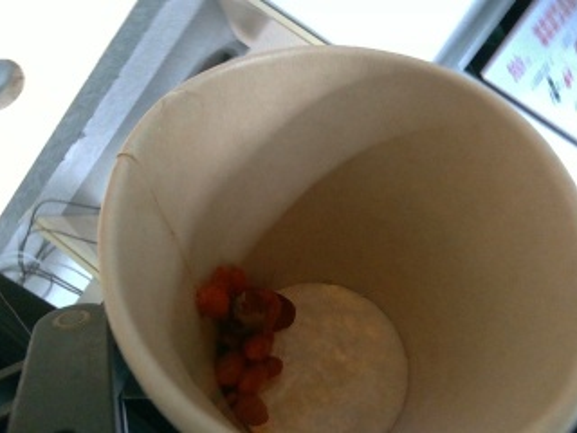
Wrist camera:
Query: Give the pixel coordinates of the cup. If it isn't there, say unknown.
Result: <368, 224>
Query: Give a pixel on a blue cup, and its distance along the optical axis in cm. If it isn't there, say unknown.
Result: unknown
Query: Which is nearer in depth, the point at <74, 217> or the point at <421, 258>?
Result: The point at <421, 258>.
